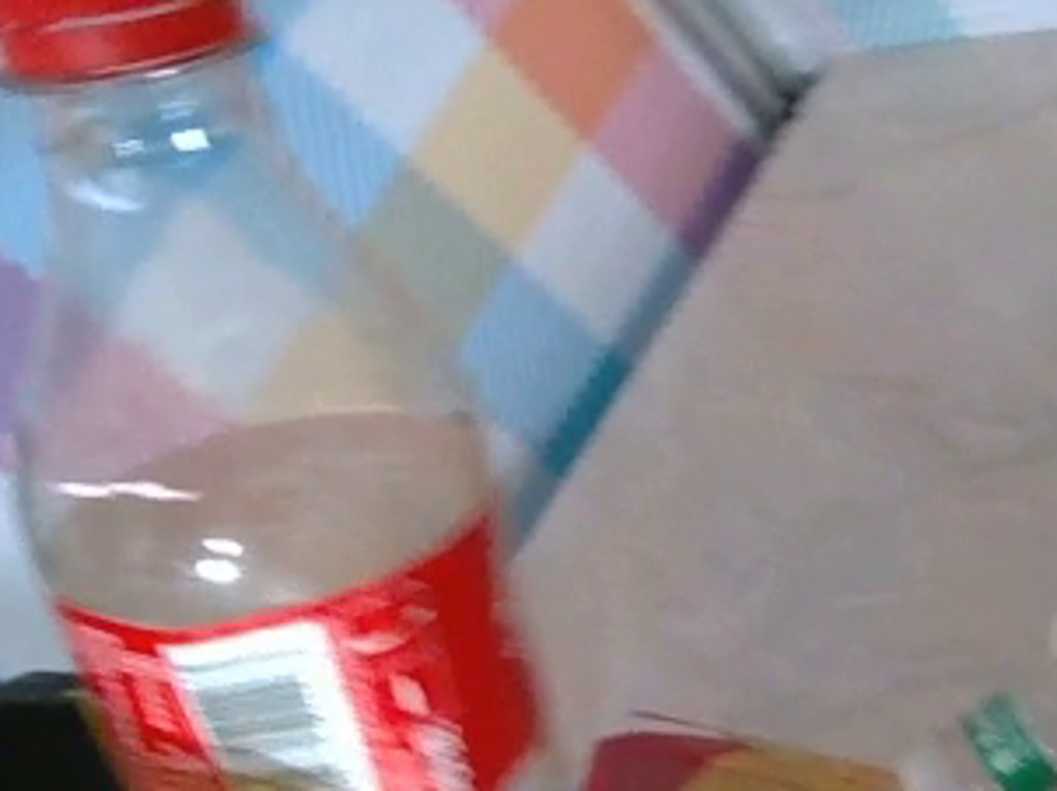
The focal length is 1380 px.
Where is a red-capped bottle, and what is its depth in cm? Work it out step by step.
Position in the image: (260, 495)
Opposite edges: (75, 647), (492, 483)
Size in the image = sqrt((492 - 75)^2 + (647 - 483)^2) = 448 px
True size: about 6.2 cm
Distance = focal length * true size / size in the image = 1380 * 6.2 / 448 = 19.1 cm
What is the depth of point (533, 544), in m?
0.791
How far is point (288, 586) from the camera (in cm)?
18.1
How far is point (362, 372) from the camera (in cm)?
18.2
